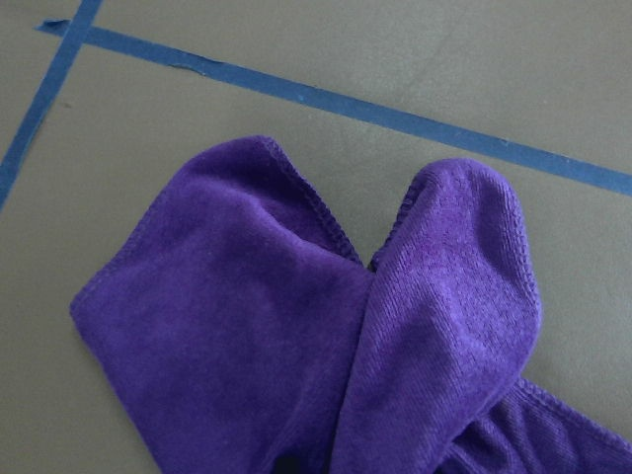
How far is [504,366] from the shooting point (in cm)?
16.6

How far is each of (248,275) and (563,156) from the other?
0.155 metres

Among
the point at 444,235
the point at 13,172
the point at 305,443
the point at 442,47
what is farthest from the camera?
the point at 442,47

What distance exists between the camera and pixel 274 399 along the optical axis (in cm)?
16.5

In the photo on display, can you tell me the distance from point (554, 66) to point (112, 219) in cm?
22.1

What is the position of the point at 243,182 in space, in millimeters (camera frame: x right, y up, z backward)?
(-32, 23, -198)

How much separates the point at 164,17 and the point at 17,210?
114mm

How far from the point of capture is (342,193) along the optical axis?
0.675 feet

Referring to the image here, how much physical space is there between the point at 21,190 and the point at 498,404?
221mm

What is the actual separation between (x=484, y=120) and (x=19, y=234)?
215 millimetres

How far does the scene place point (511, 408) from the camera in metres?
0.181

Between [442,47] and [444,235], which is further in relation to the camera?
[442,47]

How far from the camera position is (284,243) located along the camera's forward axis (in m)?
0.181

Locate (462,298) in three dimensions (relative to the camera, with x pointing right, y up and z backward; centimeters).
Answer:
(5.5, -2.4, -17.4)

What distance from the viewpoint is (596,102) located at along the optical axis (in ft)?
0.721

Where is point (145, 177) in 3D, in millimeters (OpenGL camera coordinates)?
(-77, 26, -205)

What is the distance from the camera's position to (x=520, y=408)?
0.183 m

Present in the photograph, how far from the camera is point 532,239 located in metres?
0.203

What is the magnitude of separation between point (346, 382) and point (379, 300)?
0.100ft

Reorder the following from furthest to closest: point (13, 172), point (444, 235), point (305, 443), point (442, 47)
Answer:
1. point (442, 47)
2. point (13, 172)
3. point (444, 235)
4. point (305, 443)

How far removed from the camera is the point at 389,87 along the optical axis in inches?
8.60

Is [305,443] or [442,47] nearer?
[305,443]
